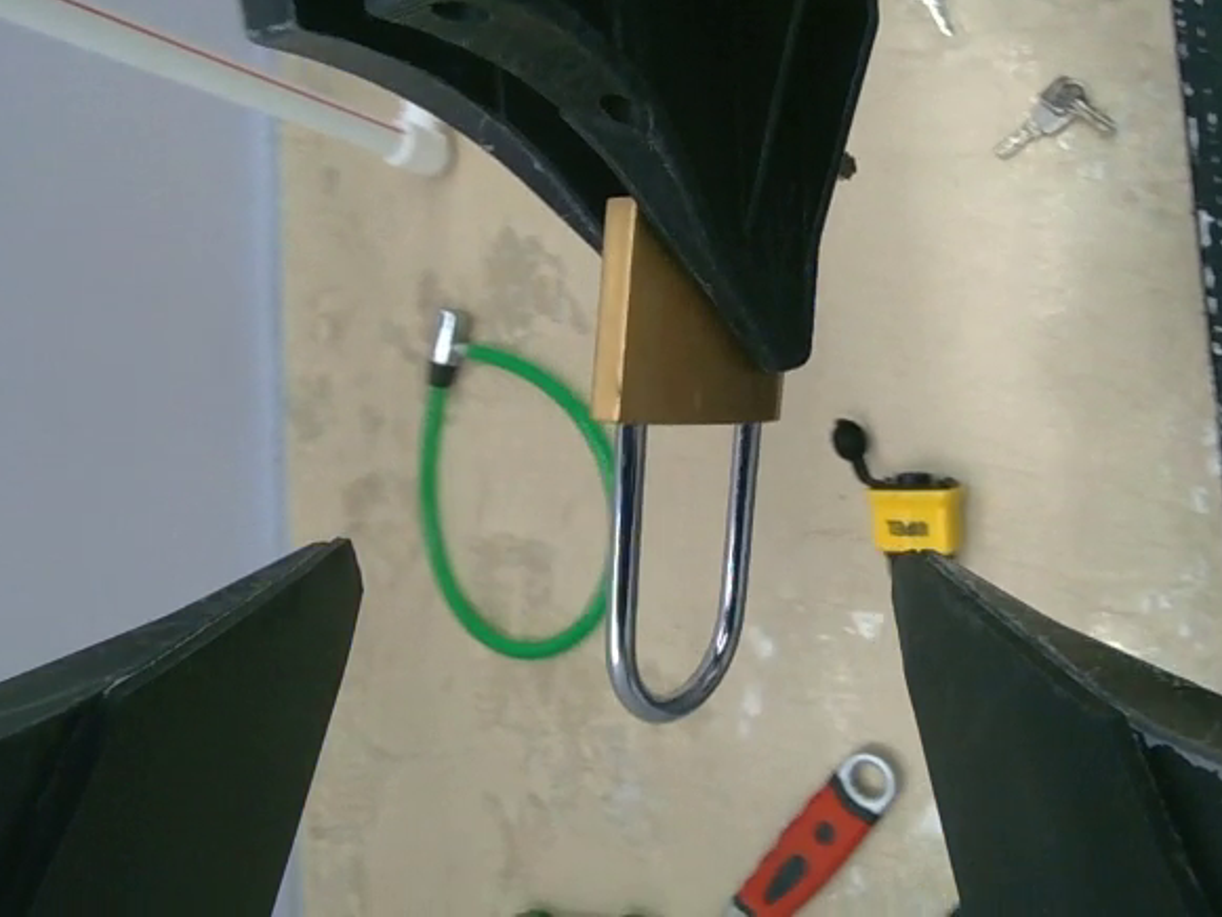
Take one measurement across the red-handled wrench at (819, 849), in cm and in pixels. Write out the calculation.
True span ≈ 3.5 cm
Endpoints: (789, 824), (840, 867)
Apparent span = sqrt((840 - 789)^2 + (867 - 824)^2) = 67 px
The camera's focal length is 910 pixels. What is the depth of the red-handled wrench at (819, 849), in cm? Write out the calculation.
Distance from the camera = focal length * true span / apparent span = 910 * 3.5 / 67 = 47.5 cm
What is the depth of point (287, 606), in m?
0.120
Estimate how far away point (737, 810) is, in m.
0.548
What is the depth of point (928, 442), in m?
0.496
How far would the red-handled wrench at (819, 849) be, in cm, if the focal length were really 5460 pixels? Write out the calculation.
Distance from the camera = focal length * true span / apparent span = 5460 * 3.5 / 67 = 285.2 cm
